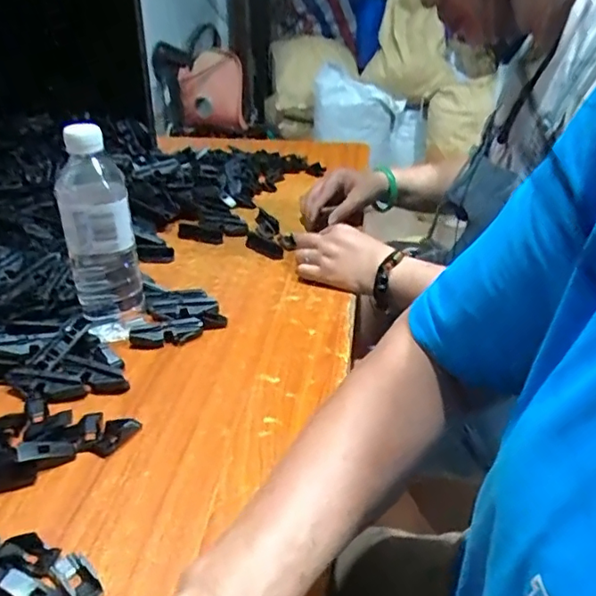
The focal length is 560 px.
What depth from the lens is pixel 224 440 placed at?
46.4cm

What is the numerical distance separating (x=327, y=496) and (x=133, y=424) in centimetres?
23.6

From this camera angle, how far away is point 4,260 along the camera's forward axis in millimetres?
720

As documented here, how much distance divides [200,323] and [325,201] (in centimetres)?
34.8

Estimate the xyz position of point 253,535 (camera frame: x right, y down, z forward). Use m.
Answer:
(-0.022, 0.118, 0.277)

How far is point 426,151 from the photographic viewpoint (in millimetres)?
2770

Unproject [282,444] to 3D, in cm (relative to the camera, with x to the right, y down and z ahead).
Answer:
(-1.2, 11.9, 45.5)

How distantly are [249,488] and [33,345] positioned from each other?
0.906 ft

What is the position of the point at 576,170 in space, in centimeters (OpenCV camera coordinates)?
(12.9, -5.9, 26.0)

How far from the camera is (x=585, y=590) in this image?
0.203 m

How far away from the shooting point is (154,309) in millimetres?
626

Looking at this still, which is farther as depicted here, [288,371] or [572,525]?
[288,371]

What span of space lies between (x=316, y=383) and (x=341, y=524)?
0.243m

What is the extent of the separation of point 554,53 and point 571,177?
0.436 meters

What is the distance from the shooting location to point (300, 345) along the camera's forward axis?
1.949 ft

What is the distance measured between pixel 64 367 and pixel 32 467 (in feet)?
0.397

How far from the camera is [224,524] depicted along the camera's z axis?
0.390 m

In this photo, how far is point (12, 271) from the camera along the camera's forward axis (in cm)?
69.7

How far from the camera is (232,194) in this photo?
98.8 cm

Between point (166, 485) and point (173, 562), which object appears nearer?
point (173, 562)

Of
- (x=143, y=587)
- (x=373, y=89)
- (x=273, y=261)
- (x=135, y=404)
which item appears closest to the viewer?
(x=143, y=587)

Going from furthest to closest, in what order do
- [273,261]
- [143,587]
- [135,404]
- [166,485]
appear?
[273,261] > [135,404] > [166,485] > [143,587]
